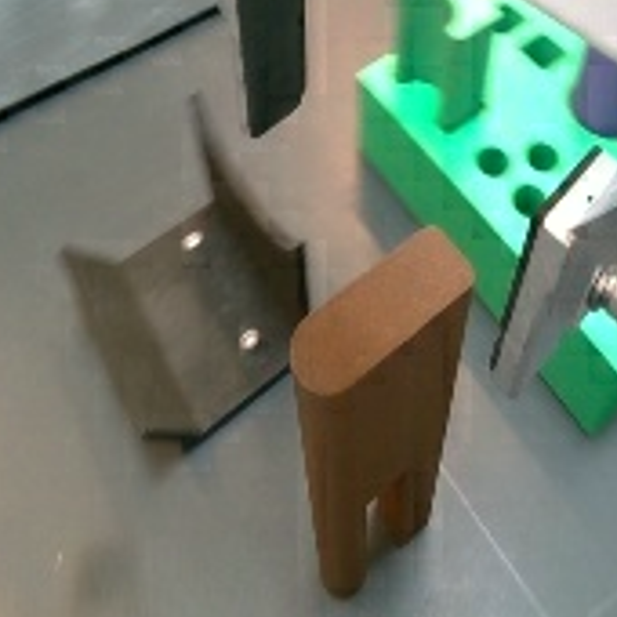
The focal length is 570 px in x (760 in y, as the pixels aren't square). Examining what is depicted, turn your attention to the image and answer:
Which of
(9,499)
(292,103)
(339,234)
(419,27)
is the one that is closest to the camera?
(292,103)

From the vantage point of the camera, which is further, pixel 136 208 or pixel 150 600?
pixel 136 208

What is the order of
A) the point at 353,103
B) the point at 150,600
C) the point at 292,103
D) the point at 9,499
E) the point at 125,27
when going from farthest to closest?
the point at 125,27 > the point at 353,103 > the point at 9,499 > the point at 150,600 > the point at 292,103

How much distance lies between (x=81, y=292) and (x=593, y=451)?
30.0 centimetres

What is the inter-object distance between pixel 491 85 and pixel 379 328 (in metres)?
0.262

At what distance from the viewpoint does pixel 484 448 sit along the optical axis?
1.029 feet

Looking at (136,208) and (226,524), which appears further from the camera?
(136,208)

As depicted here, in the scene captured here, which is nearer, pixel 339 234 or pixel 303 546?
pixel 303 546

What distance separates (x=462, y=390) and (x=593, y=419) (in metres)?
0.073

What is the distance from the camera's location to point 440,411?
0.718 ft

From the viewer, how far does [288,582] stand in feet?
0.944

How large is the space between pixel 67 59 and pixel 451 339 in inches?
16.49

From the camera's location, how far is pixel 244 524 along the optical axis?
11.95 inches

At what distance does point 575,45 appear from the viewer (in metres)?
0.397

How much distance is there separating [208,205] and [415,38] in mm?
164

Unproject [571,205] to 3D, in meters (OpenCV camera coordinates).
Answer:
(0.048, -0.014, 0.100)

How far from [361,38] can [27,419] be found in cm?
34.8

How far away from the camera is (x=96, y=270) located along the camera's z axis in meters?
0.361

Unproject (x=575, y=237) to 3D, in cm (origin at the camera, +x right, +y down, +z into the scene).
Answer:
(4.7, -0.9, 9.7)

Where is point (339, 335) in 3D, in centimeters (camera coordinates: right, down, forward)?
(0.9, 0.6, 17.2)

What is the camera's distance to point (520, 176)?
1.116 ft

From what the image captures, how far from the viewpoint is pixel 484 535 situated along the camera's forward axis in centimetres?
29.0

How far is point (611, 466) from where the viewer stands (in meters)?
0.302
